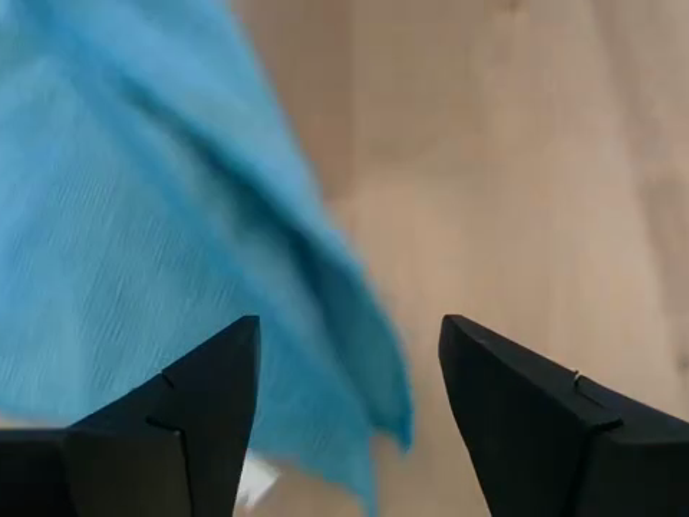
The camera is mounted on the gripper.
depth order the spot at pixel (118, 219) vs the spot at pixel (547, 440) - farther: The spot at pixel (118, 219).
the spot at pixel (483, 484) depth (from camera): 8.6 centimetres.
the spot at pixel (547, 440)–the spot at pixel (378, 127) distance: 13.3 centimetres.
the spot at pixel (378, 127) depth (from camera): 17.6 centimetres.
the spot at pixel (375, 43) farther than the spot at pixel (536, 300) by: 4.1 centimetres.
camera range to the spot at pixel (414, 109): 17.8 centimetres.
